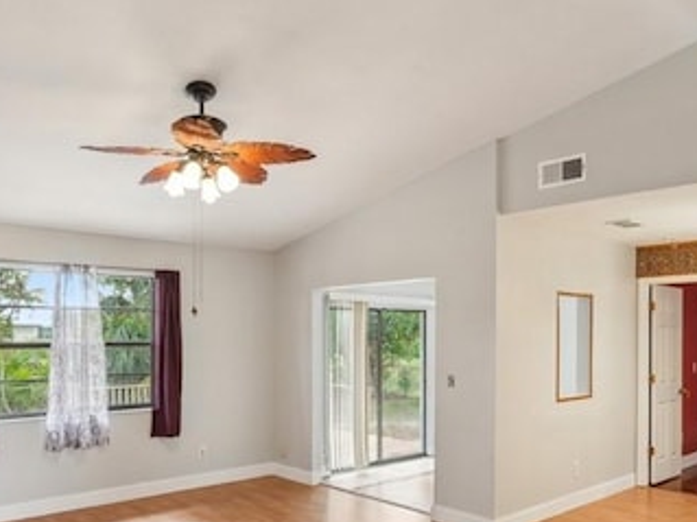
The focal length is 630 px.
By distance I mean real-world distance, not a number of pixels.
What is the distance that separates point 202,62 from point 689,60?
111 inches

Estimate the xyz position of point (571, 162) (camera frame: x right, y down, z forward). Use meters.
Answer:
(1.50, -0.65, 4.49)

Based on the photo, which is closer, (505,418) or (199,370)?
(505,418)

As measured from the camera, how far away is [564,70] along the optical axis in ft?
13.3

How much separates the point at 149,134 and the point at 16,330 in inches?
96.9

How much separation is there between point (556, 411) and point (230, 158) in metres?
3.82

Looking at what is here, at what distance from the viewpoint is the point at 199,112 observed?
12.0 ft

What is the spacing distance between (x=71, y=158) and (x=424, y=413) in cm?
558

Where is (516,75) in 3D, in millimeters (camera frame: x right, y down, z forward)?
(1002, -1103, 4007)

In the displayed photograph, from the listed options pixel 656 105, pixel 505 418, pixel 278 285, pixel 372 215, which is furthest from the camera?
pixel 278 285

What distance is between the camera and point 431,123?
4.51m

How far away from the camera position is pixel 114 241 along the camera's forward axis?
5812mm

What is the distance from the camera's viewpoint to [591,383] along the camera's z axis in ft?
19.5

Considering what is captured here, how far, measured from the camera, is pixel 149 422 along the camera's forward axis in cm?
586

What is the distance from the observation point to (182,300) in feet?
20.5

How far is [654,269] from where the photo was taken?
656 cm

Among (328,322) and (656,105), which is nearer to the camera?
(656,105)

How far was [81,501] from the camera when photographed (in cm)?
534

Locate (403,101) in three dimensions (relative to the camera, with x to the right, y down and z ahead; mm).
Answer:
(328, -987, 4112)

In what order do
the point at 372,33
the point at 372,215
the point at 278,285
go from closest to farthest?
1. the point at 372,33
2. the point at 372,215
3. the point at 278,285

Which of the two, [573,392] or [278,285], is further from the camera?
[278,285]

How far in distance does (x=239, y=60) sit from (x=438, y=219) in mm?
2495

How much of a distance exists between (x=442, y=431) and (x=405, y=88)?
277 cm
